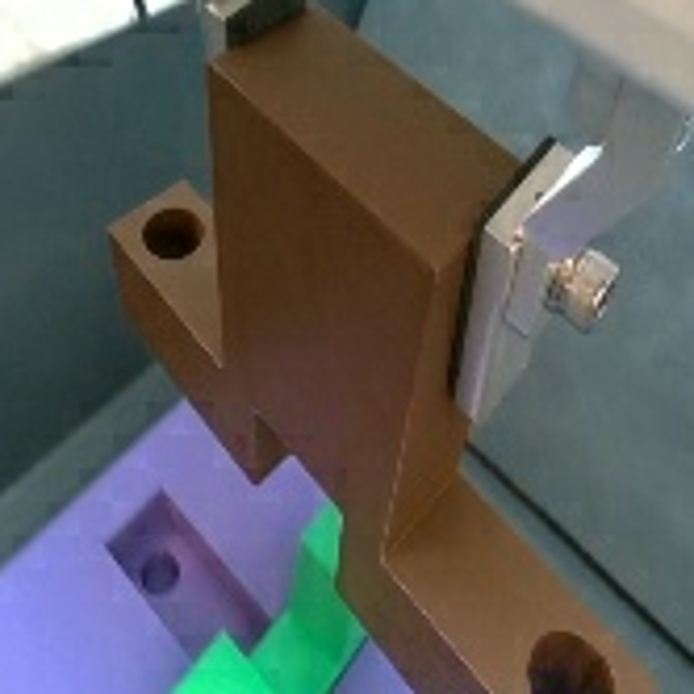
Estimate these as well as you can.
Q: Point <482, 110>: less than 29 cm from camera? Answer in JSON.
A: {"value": false}
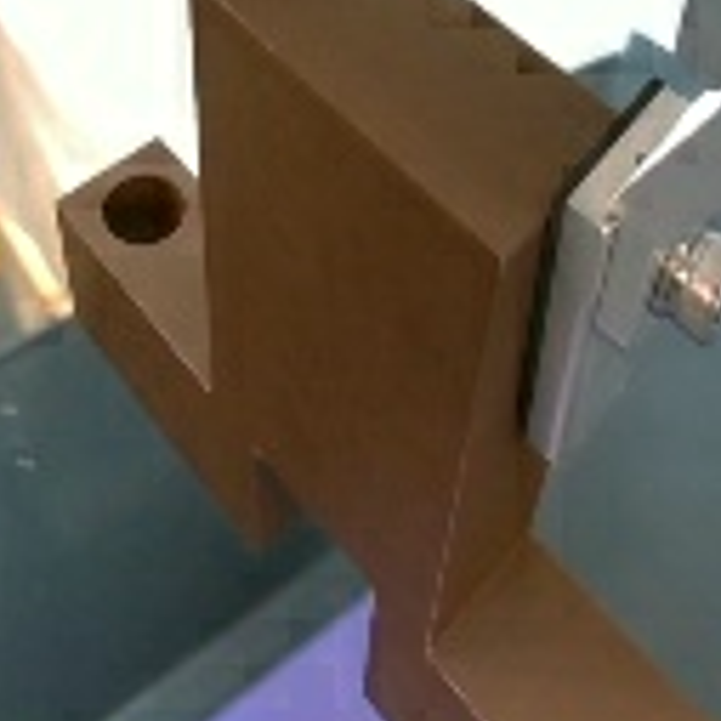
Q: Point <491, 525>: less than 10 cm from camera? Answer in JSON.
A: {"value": false}
